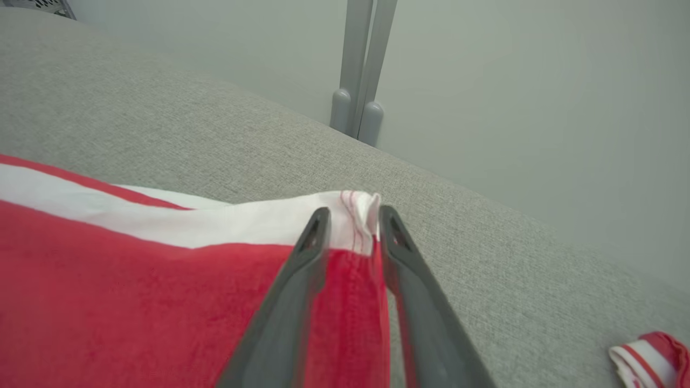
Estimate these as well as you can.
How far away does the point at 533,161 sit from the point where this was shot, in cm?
43.2 cm
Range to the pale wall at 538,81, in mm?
358 mm
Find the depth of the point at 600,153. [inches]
14.9 in
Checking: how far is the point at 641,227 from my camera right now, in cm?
41.7 cm
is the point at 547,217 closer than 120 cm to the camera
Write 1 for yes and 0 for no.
1
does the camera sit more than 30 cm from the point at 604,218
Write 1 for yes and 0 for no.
1
